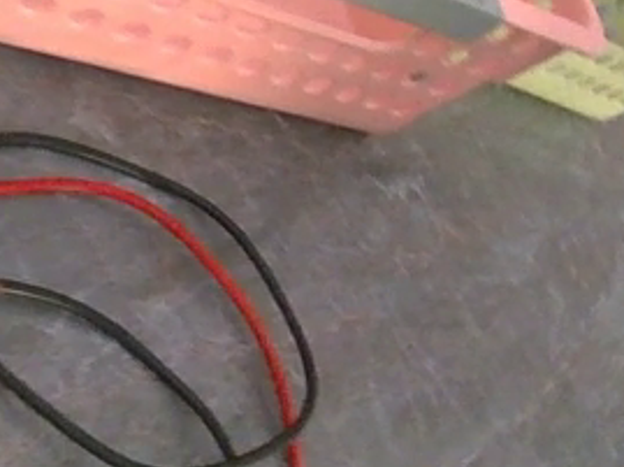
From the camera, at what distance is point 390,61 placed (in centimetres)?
28.3

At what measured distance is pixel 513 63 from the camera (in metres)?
0.30

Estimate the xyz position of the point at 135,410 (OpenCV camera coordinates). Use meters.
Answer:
(-0.042, 0.042, 0.217)

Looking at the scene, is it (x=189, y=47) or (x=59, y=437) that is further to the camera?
(x=189, y=47)

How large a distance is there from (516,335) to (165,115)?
6.60 inches

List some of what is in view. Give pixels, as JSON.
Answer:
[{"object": "thin black cable", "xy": [242, 461]}]

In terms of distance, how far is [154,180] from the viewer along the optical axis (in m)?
0.25

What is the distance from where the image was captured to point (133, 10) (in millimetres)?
222

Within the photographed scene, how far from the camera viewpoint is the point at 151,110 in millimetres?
261

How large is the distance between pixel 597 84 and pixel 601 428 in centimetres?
16.8

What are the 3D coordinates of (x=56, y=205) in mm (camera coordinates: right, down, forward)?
(-64, -7, 222)

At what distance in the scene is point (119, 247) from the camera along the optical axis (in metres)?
0.23

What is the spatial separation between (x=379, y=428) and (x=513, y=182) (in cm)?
16.7

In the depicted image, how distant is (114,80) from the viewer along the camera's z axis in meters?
0.26

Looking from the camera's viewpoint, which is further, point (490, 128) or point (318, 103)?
point (490, 128)

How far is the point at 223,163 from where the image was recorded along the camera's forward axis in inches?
10.87

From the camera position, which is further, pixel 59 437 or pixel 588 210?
pixel 588 210

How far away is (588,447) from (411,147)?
12.9 cm
